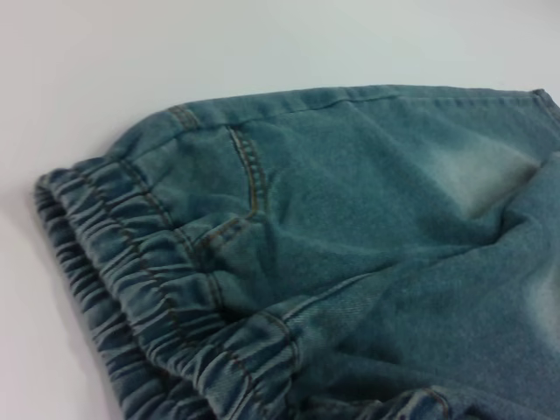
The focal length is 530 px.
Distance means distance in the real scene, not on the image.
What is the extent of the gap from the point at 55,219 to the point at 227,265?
0.08 m

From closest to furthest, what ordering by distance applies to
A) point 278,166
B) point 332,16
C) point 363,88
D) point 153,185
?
point 153,185 < point 278,166 < point 363,88 < point 332,16

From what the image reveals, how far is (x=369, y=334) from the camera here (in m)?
0.28

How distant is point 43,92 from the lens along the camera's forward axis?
0.29m

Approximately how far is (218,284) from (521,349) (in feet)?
0.62

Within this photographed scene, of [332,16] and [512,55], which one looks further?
[512,55]

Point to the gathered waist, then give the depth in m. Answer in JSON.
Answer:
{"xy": [148, 289], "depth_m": 0.240}

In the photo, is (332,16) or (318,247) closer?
(318,247)

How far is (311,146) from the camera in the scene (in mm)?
350

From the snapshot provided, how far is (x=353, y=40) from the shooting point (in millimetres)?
463

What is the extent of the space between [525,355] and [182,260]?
20.9 cm

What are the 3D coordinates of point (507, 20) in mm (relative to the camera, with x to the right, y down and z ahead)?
(280, -230, 645)

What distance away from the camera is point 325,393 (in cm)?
25.5

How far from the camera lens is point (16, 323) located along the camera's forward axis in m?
0.22

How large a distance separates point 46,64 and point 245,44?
0.15 metres

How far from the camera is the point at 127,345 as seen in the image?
0.23m

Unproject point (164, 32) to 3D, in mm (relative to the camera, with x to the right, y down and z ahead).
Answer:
(-75, -122, 363)

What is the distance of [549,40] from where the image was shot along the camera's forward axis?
662 millimetres
